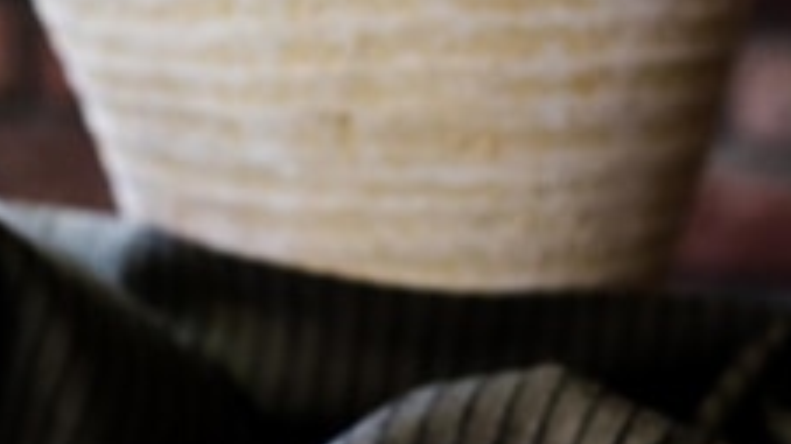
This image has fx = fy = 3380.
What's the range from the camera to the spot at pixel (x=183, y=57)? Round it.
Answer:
83 cm
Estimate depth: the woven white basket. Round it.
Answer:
80 cm
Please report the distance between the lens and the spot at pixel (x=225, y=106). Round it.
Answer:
83 cm
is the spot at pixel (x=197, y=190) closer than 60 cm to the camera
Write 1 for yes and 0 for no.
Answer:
0
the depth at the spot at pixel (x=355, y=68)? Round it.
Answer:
81 cm
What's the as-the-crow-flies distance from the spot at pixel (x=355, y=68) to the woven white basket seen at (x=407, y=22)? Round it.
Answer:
2 cm
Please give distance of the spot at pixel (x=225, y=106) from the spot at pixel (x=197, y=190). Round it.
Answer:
3 cm
